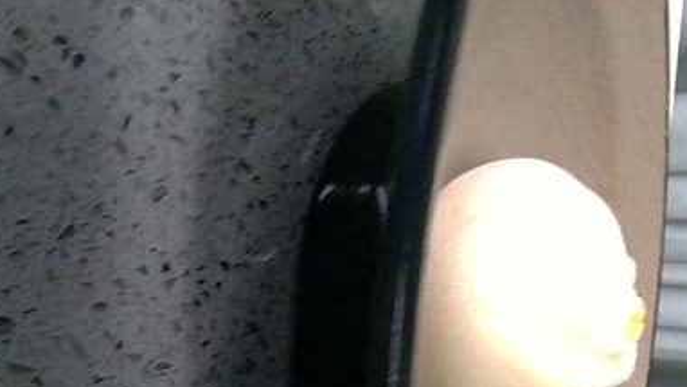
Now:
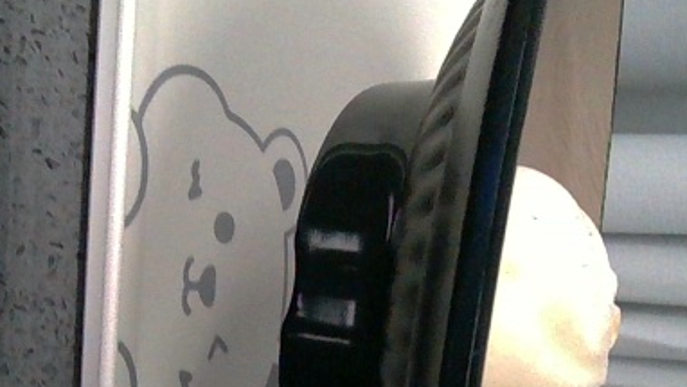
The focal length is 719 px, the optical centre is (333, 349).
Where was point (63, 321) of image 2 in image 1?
hidden
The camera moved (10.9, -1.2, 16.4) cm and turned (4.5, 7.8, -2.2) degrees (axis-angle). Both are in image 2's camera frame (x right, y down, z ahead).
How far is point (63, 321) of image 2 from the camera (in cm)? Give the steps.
Same point in image 1: hidden, so can't triangulate
Estimated depth ≈ 15.6 cm
